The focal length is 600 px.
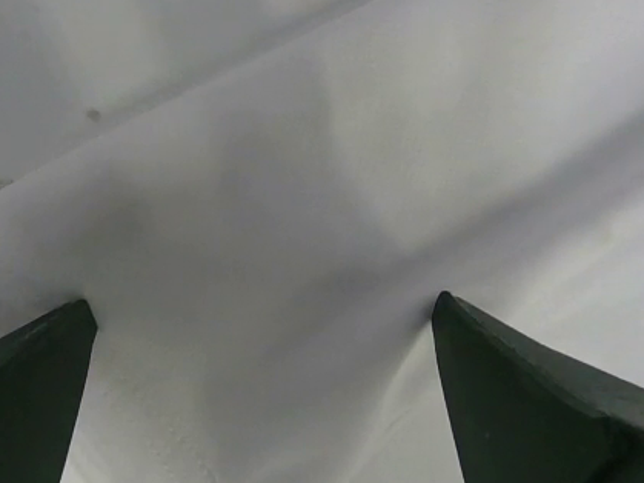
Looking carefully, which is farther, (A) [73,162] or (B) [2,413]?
(A) [73,162]

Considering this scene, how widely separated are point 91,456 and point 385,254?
0.099 metres

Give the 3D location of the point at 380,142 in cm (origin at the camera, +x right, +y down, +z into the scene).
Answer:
(1.4, -2.4, 14.6)

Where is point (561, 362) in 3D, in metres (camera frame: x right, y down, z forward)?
(0.040, 0.020, 0.104)

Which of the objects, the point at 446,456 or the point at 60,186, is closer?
the point at 60,186

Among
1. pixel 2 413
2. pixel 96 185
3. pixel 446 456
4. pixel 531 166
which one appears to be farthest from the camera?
pixel 446 456

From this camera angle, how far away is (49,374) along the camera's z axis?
0.382 ft

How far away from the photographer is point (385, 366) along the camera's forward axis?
0.552ft

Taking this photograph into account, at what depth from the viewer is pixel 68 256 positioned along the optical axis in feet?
0.462

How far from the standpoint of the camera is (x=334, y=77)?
0.451 ft

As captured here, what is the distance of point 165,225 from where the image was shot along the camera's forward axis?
14.3cm

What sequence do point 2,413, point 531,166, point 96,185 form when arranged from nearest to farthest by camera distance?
point 2,413, point 96,185, point 531,166

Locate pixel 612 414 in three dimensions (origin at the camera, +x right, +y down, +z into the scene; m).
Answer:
(0.037, 0.022, 0.081)

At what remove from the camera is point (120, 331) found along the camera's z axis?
0.152m

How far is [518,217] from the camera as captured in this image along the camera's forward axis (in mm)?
163

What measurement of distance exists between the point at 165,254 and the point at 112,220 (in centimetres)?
1.5

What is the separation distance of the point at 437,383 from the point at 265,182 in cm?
8.3

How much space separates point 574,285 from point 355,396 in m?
0.069

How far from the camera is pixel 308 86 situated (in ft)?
0.449

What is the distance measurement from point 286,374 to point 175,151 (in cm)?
6.7

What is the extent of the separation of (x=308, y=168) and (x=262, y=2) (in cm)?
3.9

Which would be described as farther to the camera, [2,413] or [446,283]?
[446,283]

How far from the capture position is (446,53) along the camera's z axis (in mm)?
142
